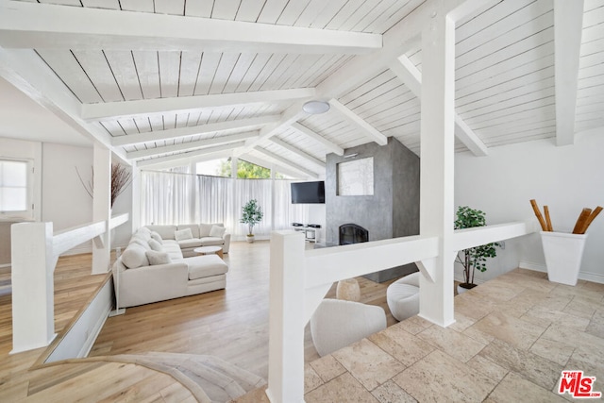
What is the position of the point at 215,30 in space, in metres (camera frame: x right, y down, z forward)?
(-0.53, -1.04, 1.37)

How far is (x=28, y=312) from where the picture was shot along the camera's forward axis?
1.46 m

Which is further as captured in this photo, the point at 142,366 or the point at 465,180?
the point at 465,180

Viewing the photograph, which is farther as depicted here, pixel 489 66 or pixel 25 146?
pixel 25 146

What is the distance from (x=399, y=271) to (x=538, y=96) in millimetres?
3197

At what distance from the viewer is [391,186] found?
3.99m

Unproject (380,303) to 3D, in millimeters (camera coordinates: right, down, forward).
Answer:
(1131, 1463, 3225)

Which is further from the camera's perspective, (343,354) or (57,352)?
(57,352)

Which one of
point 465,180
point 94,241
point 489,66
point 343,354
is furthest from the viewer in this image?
point 465,180

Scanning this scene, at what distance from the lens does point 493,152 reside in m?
3.36

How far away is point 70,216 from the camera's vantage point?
4.15m

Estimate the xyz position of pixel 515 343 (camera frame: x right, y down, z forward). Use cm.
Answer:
(119, 79, 125)

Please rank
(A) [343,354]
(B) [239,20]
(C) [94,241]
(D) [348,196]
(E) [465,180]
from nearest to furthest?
(A) [343,354] < (B) [239,20] < (C) [94,241] < (E) [465,180] < (D) [348,196]

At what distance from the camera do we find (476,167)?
11.8ft

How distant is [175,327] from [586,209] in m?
4.32

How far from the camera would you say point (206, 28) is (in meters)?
1.35

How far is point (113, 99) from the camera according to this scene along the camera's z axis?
6.97ft

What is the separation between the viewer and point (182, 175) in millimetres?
6621

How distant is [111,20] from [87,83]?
97 cm

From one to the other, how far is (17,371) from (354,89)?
12.4 ft

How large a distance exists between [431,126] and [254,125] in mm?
3078

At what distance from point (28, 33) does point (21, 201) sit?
4.31m

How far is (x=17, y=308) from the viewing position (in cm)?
142
